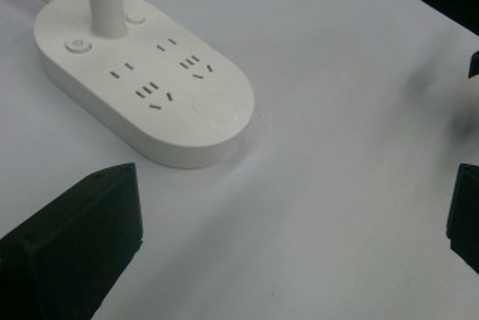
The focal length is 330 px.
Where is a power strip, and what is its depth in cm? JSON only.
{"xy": [146, 75], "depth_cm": 23.3}
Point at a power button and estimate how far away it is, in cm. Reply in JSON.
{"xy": [77, 44], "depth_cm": 22.7}
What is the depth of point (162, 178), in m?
0.23
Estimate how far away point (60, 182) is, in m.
0.21
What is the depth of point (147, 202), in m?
0.22
